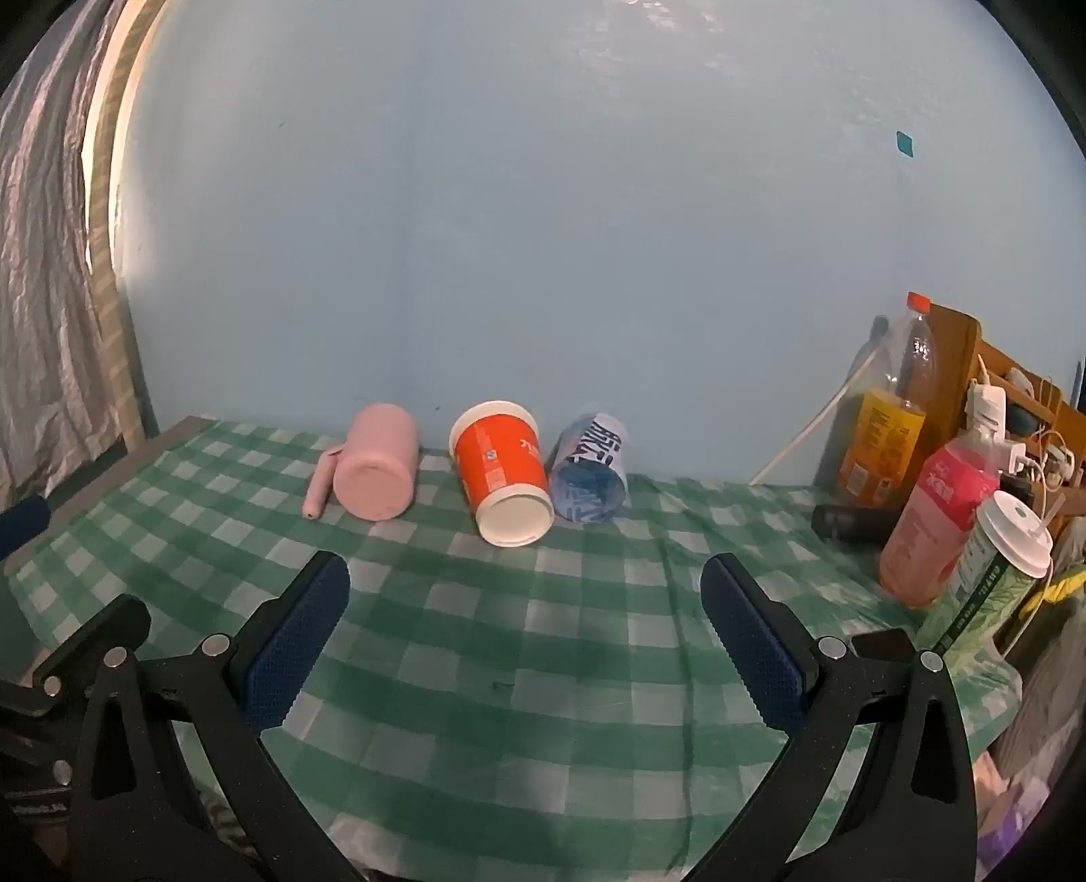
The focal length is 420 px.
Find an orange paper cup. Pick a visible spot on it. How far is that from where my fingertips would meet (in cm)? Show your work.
Where the fingertips would meet: pixel (530, 556), depth ≈ 12.9 cm
Orange paper cup: pixel (495, 436), depth ≈ 35.1 cm
Ahead = object depth - fingertip depth = 35.1 - 12.9 = 22.2 cm
Right of the fingertips ≈ -2.7 cm
Down from the fingertips ≈ -4.1 cm
Total distance = √(ahead² + right² + down²) = √(22.2² + (-2.7)² + (-4.1)²) = 22.7 cm
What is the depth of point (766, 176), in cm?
31.1
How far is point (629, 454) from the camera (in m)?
0.458
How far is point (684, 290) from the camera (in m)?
0.379
